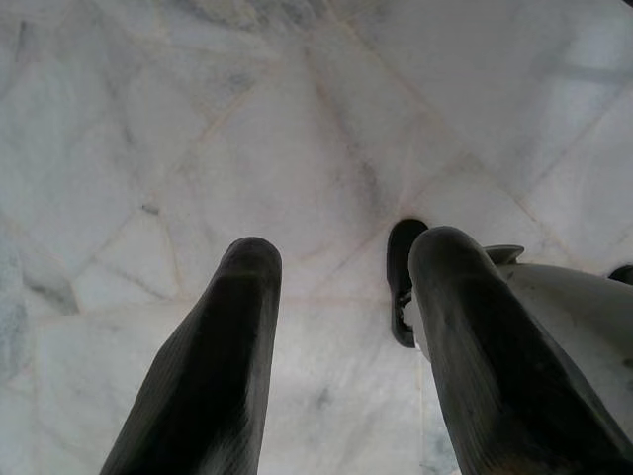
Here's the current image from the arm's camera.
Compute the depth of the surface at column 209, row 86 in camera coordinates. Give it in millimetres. 622 millimetres
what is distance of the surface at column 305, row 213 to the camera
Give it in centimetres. 62 centimetres
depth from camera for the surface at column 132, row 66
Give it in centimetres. 64 centimetres
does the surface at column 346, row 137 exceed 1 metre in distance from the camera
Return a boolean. false
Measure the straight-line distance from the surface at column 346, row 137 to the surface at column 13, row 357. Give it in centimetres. 69 centimetres
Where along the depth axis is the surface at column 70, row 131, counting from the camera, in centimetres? 66 centimetres
